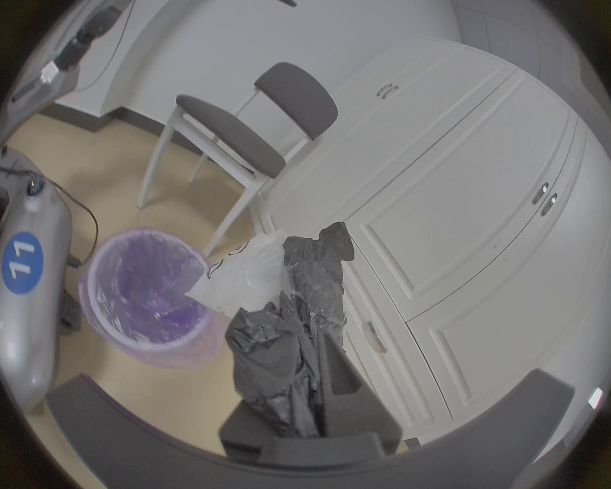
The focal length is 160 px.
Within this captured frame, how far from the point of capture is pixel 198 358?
0.238 metres

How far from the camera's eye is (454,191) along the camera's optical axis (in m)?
0.385

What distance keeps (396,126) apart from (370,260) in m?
0.556

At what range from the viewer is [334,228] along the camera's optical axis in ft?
0.381

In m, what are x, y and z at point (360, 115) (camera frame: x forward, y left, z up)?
(0.650, -0.263, 0.629)

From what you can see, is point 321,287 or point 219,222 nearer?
point 321,287

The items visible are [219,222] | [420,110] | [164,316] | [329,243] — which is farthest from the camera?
[219,222]

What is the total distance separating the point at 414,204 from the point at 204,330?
2.071ft

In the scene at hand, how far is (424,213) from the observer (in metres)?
0.439

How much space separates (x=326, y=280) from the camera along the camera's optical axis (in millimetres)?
98

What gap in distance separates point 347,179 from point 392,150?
8.27 inches

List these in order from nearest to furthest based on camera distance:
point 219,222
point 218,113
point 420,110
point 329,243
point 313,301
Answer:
point 313,301 → point 329,243 → point 218,113 → point 420,110 → point 219,222

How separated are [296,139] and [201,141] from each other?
676 millimetres

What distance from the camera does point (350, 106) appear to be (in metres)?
0.700

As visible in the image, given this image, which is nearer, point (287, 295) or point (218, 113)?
point (287, 295)

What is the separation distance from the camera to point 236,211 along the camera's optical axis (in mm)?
485

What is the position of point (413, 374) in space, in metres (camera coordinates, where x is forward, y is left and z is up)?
(0.348, -0.313, -0.376)

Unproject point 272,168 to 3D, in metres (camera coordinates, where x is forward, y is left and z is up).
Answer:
(0.431, 0.093, 0.212)

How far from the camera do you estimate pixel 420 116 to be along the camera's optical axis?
469mm

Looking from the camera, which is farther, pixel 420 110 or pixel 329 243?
pixel 420 110

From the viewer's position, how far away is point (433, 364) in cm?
32.7

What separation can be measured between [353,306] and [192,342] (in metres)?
0.462

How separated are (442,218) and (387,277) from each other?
0.244m
